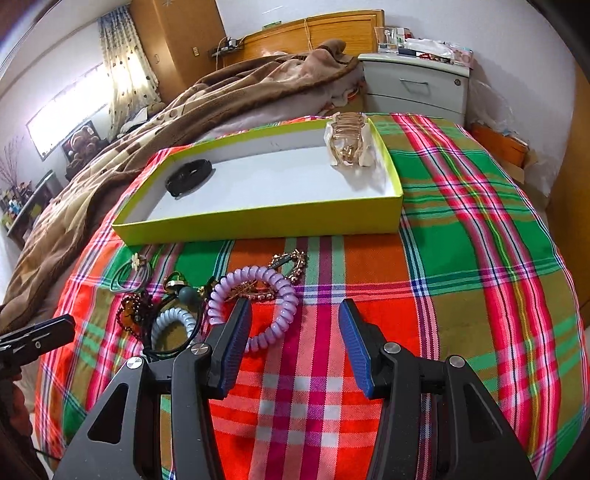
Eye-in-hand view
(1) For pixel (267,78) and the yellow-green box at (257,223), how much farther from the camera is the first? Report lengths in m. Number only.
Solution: 0.66
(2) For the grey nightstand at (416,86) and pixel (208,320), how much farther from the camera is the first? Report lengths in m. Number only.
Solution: 0.40
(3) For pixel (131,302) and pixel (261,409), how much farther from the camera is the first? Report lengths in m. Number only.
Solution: 0.03
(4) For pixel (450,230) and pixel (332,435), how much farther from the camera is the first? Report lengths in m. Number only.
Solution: 0.06
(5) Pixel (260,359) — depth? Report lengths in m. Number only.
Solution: 0.11
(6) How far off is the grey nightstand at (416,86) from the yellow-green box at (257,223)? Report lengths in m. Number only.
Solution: 0.78
